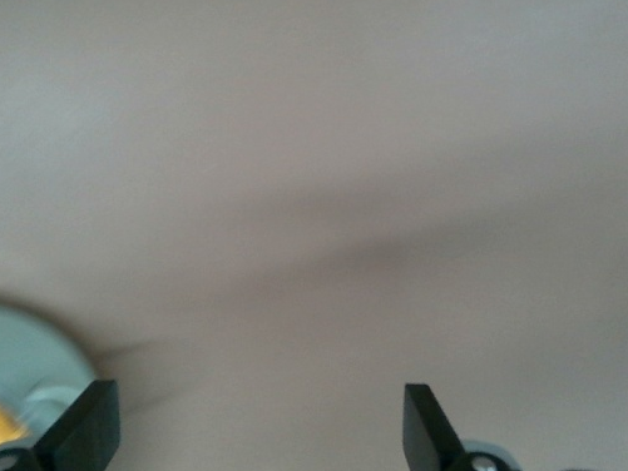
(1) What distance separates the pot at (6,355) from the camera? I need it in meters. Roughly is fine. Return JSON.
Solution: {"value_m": 0.40}
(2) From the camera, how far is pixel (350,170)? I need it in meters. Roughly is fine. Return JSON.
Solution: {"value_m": 0.50}
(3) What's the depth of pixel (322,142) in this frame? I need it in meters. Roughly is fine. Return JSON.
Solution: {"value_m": 0.49}
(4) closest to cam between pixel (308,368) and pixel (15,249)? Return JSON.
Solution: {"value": "pixel (15,249)"}
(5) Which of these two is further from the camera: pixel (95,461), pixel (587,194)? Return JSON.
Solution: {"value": "pixel (587,194)"}
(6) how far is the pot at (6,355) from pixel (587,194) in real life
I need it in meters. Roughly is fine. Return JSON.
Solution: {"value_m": 0.61}
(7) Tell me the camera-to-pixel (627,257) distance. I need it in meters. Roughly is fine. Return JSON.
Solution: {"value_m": 0.58}
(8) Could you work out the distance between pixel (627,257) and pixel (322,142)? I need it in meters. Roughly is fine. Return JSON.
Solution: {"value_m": 0.39}
